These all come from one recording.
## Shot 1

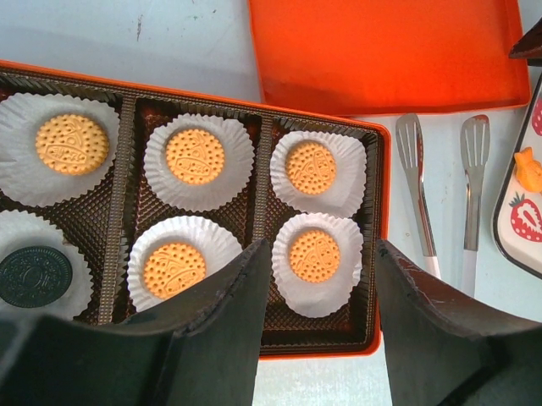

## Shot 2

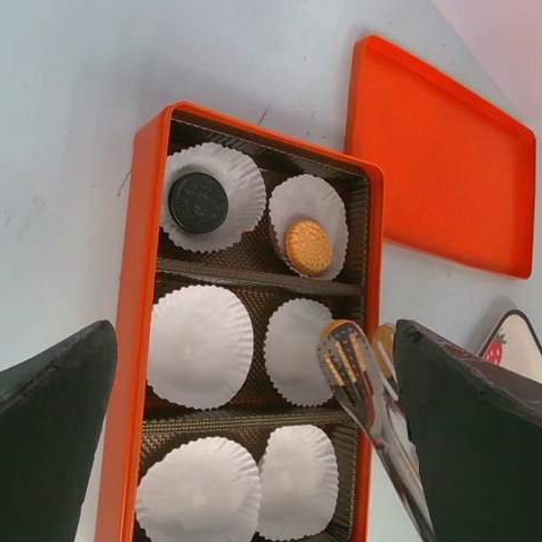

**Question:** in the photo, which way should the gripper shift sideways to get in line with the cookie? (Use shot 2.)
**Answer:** right

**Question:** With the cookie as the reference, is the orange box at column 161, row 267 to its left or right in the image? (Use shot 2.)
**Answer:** left

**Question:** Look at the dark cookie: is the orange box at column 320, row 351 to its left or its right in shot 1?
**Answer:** right

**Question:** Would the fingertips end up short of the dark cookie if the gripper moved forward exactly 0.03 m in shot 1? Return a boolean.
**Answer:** true

